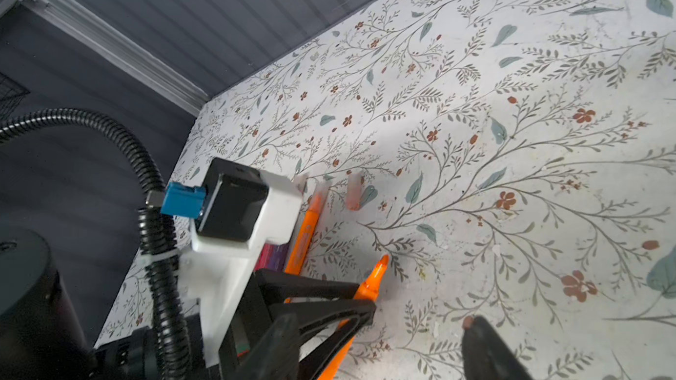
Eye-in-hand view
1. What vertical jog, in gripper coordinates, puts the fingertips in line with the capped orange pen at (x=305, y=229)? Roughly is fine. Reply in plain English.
The TCP, moving up or down in the gripper frame to center on the capped orange pen at (x=305, y=229), needs to go 159 millimeters down.
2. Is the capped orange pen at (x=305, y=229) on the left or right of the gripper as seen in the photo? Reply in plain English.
It's left for the capped orange pen at (x=305, y=229).
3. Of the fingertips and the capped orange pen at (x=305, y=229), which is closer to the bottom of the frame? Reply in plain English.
The fingertips are closer to the bottom edge than the capped orange pen at (x=305, y=229).
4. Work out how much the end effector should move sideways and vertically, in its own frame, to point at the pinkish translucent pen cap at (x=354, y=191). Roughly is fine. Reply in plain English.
Aligning the claw with the pinkish translucent pen cap at (x=354, y=191) in the gripper's own frame takes 27 millimeters left and 118 millimeters down.
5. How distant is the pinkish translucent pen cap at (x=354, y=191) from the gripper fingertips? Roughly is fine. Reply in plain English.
Around 273 millimeters to the pinkish translucent pen cap at (x=354, y=191).
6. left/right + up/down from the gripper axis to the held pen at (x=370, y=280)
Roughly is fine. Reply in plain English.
To line the gripper up with the held pen at (x=370, y=280) in its own frame, it should move 6 millimeters left and 106 millimeters down.
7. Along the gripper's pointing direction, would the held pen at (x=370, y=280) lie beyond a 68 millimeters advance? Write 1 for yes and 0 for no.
1
